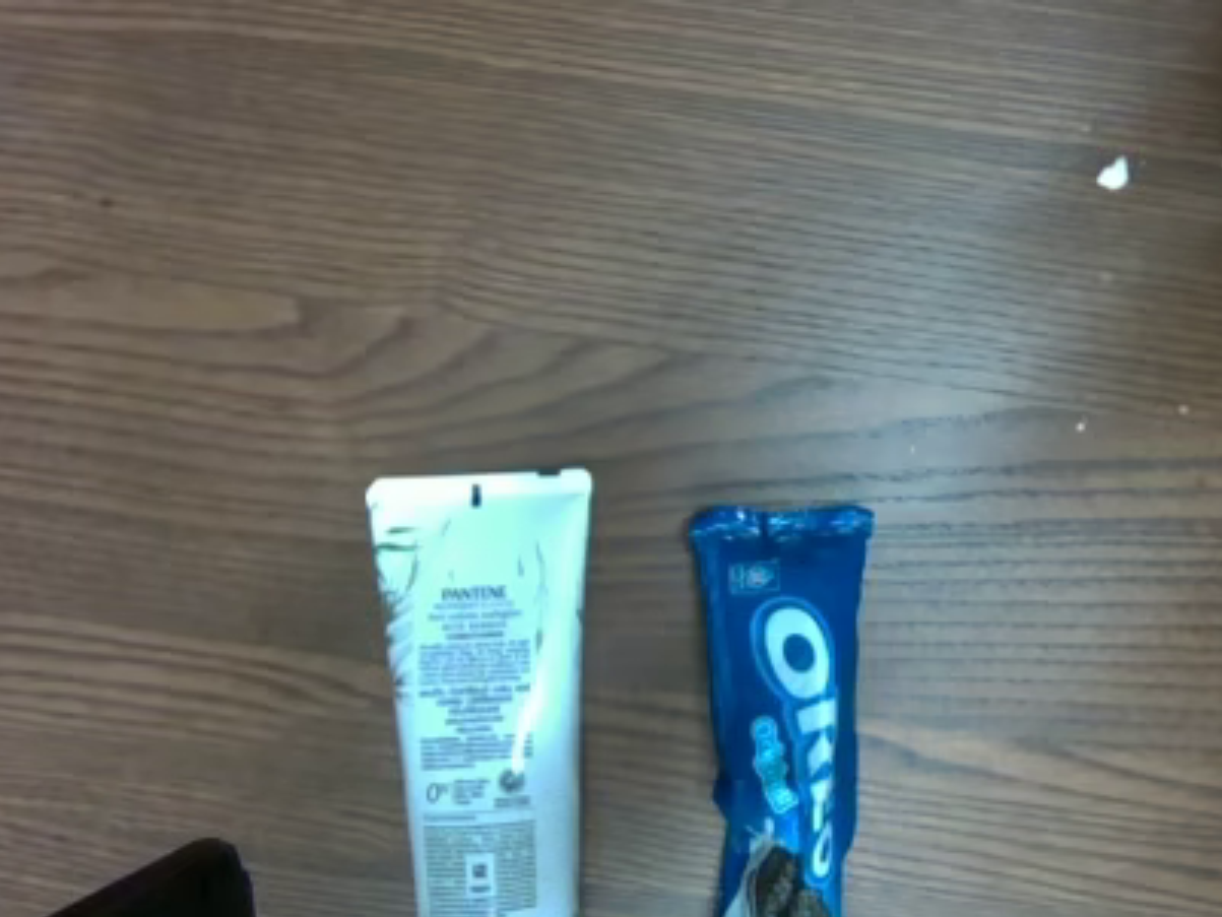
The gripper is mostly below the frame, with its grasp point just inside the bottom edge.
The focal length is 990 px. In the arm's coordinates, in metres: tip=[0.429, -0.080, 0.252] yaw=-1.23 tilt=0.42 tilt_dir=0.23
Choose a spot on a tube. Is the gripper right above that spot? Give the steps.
Tube: pixel (483, 534)
Spot straight below the gripper: (725, 631)
Gap right in the image ≈ -0.082 m
Gap up in the image ≈ 0.031 m
Image right, in the arm's axes = (cos(yaw), sin(yaw)) = (cos(-1.23), sin(-1.23)) = (0.334, -0.942)
Image up, in the arm's axes = (-sin(yaw), cos(yaw)) = (0.942, 0.334)
Move = gap right * image right + gap up * image up = -0.082 * (0.334, -0.942) + 0.031 * (0.942, 0.334) = (0.002, 0.088) m
Goal = tip + move = (0.429, -0.080) + (0.002, 0.088) = (0.431, 0.008) m
Distance to move = sqrt(0.002^2 + 0.088^2) = 0.088 m
Lined up (within 0.02 m)? 0.088 >= 0.02, so no
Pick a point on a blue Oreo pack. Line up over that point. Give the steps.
Blue Oreo pack: pixel (778, 562)
Spot straight below the gripper: (725, 631)
Gap right in the image ≈ 0.018 m
Gap up in the image ≈ 0.022 m
Image right, in the arm's axes = (cos(yaw), sin(yaw)) = (cos(-1.23), sin(-1.23)) = (0.334, -0.942)
Image up, in the arm's axes = (-sin(yaw), cos(yaw)) = (0.942, 0.334)
Move = gap right * image right + gap up * image up = 0.018 * (0.334, -0.942) + 0.022 * (0.942, 0.334) = (0.027, -0.010) m
Goal = tip + move = (0.429, -0.080) + (0.027, -0.010) = (0.456, -0.090) m
Distance to move = sqrt(0.027^2 + (-0.010)^2) = 0.029 m
Lined up to begin with (within 0.02 m)? 0.029 >= 0.02, so no
